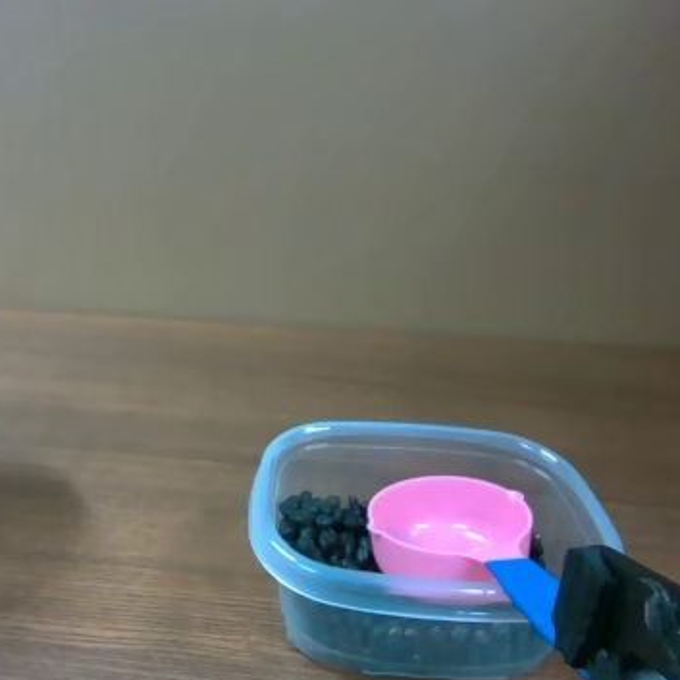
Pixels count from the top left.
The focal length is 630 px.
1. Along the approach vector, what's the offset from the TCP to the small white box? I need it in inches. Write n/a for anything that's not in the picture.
n/a
